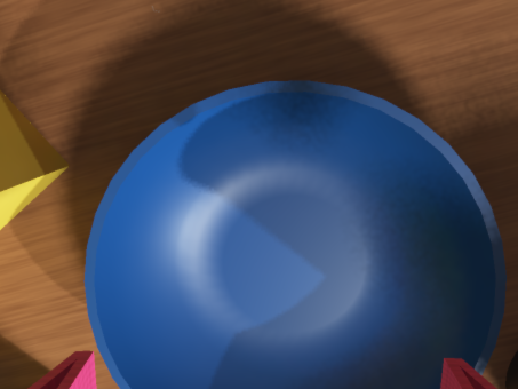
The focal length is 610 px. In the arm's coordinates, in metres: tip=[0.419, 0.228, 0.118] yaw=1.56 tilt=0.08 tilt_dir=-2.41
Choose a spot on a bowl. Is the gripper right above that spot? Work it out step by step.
Bowl: at (293, 278)
Going straight down, the gripper lands at: (283, 264)
Gap right in the picture ≈ 0.003 m
Gap up in the picture ≈ -0.005 m
Picture right, in the arm's axes = (cos(yaw), sin(yaw)) = (cos(1.56), sin(1.56)) = (0.011, 1.000)
Picture up, in the arm's axes = (-sin(yaw), cos(yaw)) = (-1.000, 0.011)
Move = gap right * picture right + gap up * picture up = 0.003 * (0.011, 1.000) + (-0.005) * (-1.000, 0.011) = (0.005, 0.003) m
Target = tip + move = (0.419, 0.228) + (0.005, 0.003) = (0.424, 0.231) m
Distance to move = sqrt(0.005^2 + 0.003^2) = 0.006 m
Lined up (within 0.02 m)? 0.006 < 0.02, so yes
